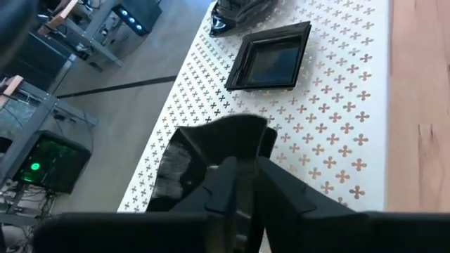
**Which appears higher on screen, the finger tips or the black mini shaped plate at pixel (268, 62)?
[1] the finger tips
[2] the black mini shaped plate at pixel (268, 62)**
[2] the black mini shaped plate at pixel (268, 62)

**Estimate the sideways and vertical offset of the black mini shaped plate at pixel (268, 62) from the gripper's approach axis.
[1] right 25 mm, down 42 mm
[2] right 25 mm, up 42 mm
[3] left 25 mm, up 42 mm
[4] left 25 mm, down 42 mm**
[2] right 25 mm, up 42 mm

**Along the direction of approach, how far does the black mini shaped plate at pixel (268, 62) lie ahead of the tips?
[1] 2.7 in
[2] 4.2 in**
[2] 4.2 in

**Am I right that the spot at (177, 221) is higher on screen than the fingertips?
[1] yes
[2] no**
[2] no

